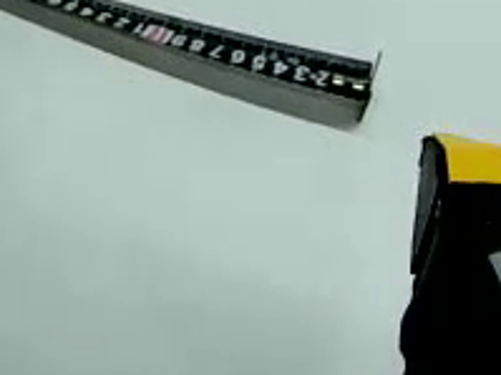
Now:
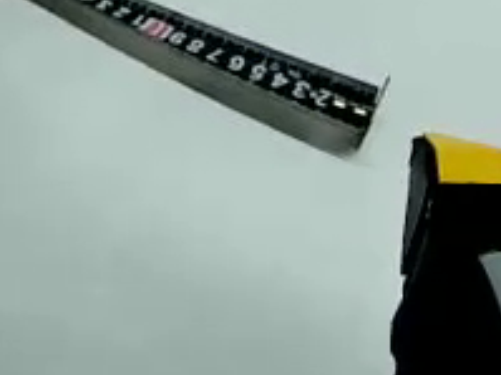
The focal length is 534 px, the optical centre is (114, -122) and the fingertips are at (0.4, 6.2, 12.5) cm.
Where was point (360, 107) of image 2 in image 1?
[358, 82]
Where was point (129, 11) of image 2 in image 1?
[129, 20]
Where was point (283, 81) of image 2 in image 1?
[283, 68]
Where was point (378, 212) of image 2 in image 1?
[379, 185]
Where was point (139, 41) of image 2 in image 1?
[140, 47]
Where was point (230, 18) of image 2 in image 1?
[221, 18]
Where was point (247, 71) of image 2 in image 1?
[249, 63]
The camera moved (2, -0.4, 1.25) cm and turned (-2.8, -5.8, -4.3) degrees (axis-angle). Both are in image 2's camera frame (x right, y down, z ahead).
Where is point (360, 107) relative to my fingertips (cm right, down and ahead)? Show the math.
Same point in image 1: (358, 82)
Lens distortion: too large to triangulate
Estimated depth ≈ 17.5 cm
Right of the camera ≈ 9.4 cm
Down from the camera ≈ 8.7 cm
Offset = (right, down, depth) - fingertips = (9.4, 8.7, 17.5) - (0.4, 6.2, 12.5) = (9.0, 2.5, 5.0) cm
Would closing now pinch that exact spot? no
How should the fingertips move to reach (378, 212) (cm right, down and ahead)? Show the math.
Same point in image 1: (379, 185)
Lens distortion: too large to triangulate
Estimated depth ≈ 15.2 cm
Right of the camera ≈ 9.8 cm
Down from the camera ≈ 12.4 cm
Offset = (right, down, depth) - fingertips = (9.8, 12.4, 15.2) - (0.4, 6.2, 12.5) = (9.4, 6.2, 2.7) cm
Would closing now pinch that exact spot? no
